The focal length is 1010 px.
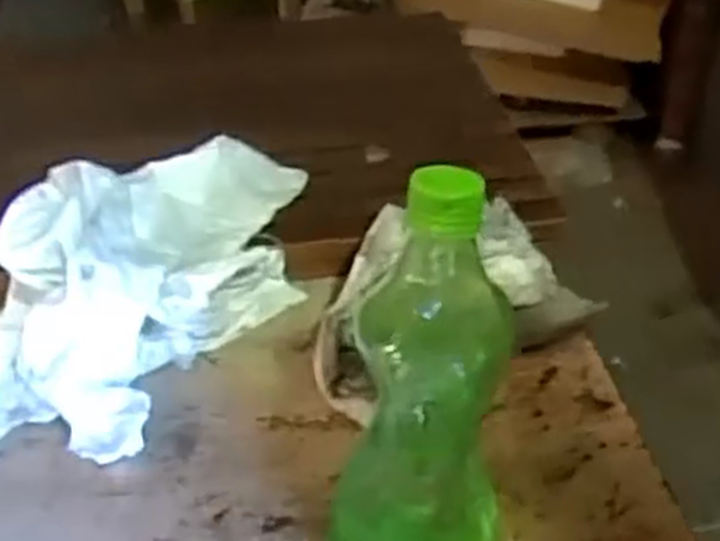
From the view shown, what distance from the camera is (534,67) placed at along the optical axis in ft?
8.137

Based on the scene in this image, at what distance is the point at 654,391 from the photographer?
193.4 centimetres

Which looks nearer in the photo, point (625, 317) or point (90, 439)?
point (90, 439)

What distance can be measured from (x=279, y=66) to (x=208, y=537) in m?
0.452

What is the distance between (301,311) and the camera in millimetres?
651

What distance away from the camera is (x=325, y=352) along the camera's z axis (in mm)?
585

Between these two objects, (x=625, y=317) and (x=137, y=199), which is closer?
(x=137, y=199)

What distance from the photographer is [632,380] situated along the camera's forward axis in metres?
1.977

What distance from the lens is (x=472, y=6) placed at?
93.71 inches

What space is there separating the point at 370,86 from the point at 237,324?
0.267m

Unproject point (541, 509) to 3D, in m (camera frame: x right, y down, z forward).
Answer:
(0.094, 0.123, 0.507)

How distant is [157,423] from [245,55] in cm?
37.3

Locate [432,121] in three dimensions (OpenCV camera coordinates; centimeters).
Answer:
(5.7, -11.4, 79.6)

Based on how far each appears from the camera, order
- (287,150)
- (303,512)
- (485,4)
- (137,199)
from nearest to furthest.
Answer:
(303,512) < (137,199) < (287,150) < (485,4)

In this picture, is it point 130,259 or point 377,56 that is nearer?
point 130,259

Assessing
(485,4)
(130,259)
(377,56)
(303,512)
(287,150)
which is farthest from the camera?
(485,4)

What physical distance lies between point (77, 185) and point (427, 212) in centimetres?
29.9

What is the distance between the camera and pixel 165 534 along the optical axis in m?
0.497

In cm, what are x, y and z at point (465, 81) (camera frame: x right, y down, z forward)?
(9.2, -15.9, 88.6)

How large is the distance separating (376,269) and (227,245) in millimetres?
99

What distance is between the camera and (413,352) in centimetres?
39.4

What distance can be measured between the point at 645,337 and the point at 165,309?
1.594 metres

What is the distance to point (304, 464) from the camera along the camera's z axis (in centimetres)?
53.7
